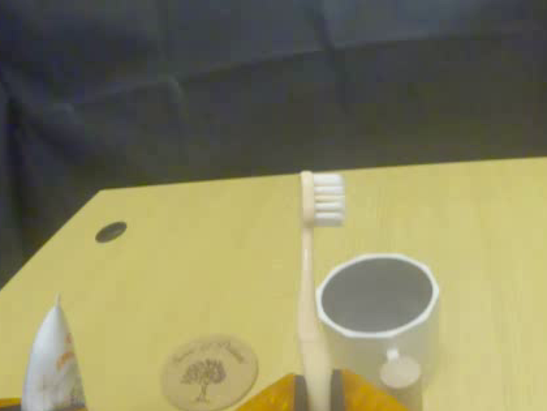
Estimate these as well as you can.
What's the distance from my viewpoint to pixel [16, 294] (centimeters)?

50.5 centimeters or so.

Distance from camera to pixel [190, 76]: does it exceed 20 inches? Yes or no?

Yes.

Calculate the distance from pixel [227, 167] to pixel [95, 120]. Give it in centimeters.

The distance is about 34.0 centimeters.

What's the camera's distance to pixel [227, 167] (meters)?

That's 0.804 meters.

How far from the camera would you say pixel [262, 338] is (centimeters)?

Roughly 34.4 centimeters from the viewpoint.

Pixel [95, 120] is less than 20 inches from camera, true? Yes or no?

No.

